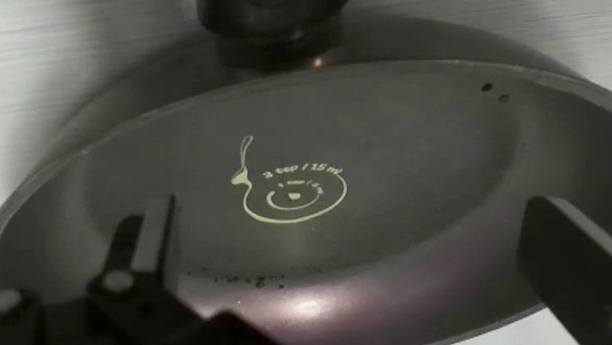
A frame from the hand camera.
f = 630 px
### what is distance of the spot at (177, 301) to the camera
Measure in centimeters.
Approximately 11.2 cm

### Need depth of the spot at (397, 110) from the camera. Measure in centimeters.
Approximately 29.5 cm

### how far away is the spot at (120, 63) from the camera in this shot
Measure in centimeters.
Approximately 26.2 cm

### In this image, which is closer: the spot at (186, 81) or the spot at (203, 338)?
The spot at (203, 338)

